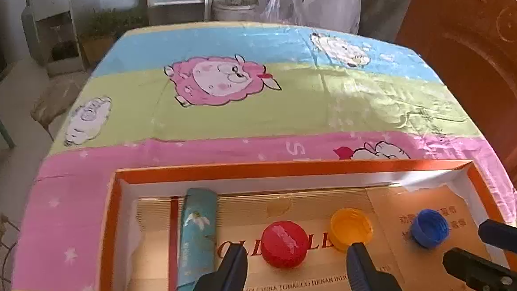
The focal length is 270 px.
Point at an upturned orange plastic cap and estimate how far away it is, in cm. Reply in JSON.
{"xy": [351, 229], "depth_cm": 18.3}
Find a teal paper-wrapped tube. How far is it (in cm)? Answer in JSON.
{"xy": [196, 234], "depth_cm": 15.3}
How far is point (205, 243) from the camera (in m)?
0.152
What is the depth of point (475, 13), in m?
0.505
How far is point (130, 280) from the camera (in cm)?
13.7
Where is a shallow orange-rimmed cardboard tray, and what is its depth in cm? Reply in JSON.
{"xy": [284, 167], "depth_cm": 18.1}
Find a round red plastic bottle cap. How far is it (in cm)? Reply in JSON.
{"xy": [285, 243], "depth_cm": 16.3}
